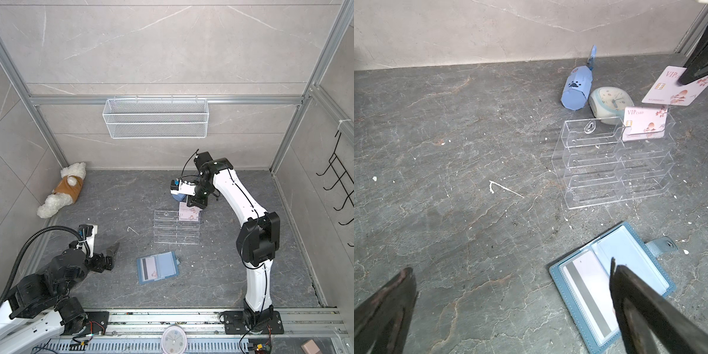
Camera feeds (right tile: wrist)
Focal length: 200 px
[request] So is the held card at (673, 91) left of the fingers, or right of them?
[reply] right
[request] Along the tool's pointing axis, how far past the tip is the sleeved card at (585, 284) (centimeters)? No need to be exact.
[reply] 11 centimeters
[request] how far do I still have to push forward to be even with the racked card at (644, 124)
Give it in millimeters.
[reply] 279 millimeters
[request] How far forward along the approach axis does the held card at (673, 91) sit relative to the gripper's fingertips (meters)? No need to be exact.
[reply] 0.24 meters
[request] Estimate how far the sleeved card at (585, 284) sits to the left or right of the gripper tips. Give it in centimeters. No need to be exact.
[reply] 10 centimeters right
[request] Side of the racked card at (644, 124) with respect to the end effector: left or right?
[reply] right
